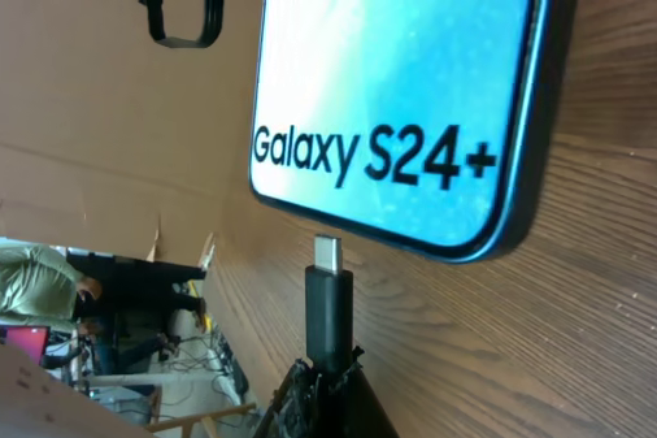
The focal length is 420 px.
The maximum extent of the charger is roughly 2.7 centimeters.
